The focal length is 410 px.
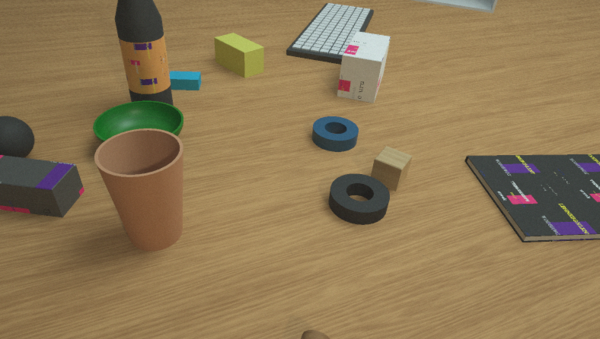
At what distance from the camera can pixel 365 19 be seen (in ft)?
3.319

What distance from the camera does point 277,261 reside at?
0.414 m

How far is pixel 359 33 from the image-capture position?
0.748 metres

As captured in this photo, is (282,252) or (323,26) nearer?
(282,252)

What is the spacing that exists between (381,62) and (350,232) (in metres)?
0.318

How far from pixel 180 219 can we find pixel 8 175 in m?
0.190

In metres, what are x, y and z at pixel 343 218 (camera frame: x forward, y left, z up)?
(0.467, -0.048, -0.055)

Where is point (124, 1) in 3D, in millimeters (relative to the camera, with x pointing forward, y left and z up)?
(521, 223, 214)

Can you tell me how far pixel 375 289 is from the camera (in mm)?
396

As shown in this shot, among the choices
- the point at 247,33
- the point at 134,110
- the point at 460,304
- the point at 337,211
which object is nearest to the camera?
the point at 460,304

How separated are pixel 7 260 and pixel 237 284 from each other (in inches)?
8.79

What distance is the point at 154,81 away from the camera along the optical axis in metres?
0.582

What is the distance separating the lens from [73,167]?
1.473 feet

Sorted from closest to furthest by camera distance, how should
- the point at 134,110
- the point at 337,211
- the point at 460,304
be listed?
the point at 460,304
the point at 337,211
the point at 134,110

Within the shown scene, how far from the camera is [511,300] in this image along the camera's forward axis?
396mm

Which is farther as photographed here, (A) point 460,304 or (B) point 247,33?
(B) point 247,33

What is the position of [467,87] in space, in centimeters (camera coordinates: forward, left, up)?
(76.9, -31.1, 15.2)

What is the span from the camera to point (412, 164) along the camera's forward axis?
56.3 cm

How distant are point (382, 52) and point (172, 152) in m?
0.421

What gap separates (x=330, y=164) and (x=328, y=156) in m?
0.019

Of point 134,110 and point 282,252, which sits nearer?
point 282,252

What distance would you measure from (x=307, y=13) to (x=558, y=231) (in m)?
0.814

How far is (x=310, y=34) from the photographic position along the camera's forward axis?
89.3 centimetres
